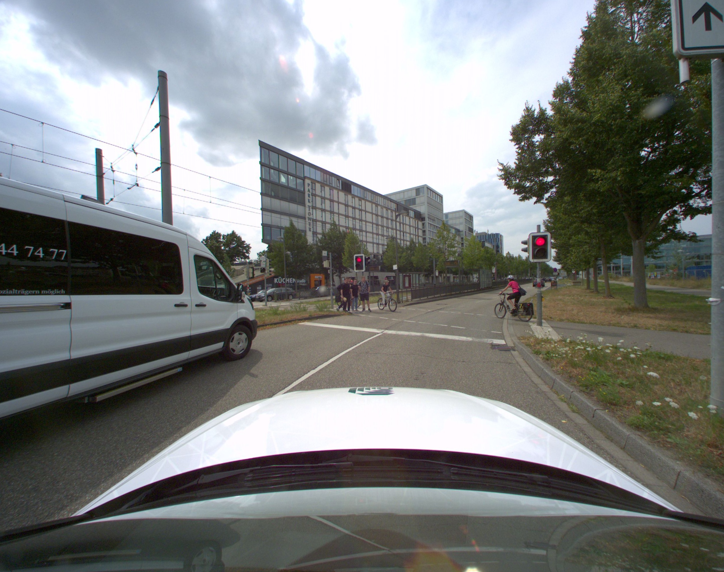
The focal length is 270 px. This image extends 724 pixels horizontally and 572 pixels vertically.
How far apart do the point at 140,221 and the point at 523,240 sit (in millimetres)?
10489

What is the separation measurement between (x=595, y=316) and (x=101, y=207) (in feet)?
47.4

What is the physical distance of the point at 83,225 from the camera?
9.19 ft

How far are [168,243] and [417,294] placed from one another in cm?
1816

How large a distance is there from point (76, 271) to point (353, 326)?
7.12 meters

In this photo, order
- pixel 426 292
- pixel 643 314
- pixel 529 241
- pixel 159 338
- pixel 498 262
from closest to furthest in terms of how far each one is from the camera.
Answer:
pixel 159 338, pixel 529 241, pixel 643 314, pixel 426 292, pixel 498 262

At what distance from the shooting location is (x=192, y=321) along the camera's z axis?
422cm

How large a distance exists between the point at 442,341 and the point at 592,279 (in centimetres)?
4042

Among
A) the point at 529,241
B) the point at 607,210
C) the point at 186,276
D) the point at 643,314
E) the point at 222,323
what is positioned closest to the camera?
the point at 186,276

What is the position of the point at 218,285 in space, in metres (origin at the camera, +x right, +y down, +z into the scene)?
(-2.75, 0.02, 5.00)

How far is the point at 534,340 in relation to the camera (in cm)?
641

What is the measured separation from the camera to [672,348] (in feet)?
19.7

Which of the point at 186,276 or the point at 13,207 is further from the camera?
the point at 186,276

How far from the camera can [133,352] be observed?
3292 mm

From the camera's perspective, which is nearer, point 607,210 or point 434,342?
point 434,342

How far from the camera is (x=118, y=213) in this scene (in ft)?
10.5

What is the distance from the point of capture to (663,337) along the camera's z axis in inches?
273

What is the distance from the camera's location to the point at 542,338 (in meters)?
6.66

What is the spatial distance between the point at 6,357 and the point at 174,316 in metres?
1.65

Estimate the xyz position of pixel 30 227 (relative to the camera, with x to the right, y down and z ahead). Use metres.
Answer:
(-3.12, -0.52, 2.51)

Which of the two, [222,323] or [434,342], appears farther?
[434,342]

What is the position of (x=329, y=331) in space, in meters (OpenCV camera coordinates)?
(-1.17, 1.43, 8.35)

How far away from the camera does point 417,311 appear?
14.2 meters
